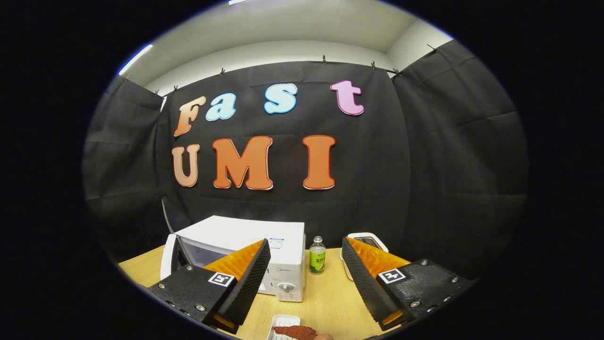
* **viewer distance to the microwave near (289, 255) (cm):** 33.1
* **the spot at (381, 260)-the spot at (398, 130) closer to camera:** spot at (381, 260)
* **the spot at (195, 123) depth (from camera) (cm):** 78.3
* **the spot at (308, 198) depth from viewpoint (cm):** 78.6
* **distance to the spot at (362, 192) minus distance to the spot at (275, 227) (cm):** 25.8
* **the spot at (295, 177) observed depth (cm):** 78.7
